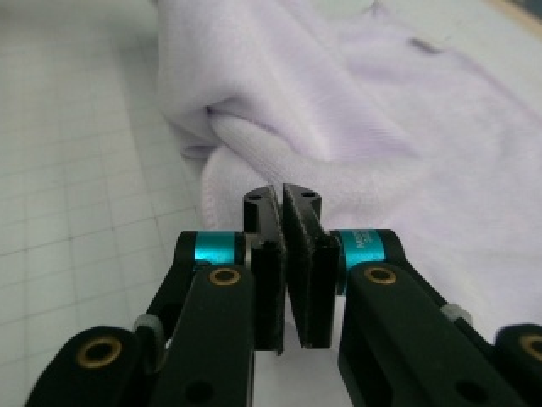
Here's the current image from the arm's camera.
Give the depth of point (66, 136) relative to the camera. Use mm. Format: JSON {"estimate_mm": 238}
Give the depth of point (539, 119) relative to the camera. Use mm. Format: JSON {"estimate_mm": 307}
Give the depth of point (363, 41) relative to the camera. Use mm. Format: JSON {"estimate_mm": 350}
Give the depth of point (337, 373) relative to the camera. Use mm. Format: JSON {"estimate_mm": 172}
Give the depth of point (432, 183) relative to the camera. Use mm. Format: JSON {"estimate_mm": 251}
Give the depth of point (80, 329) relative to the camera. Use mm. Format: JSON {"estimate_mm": 168}
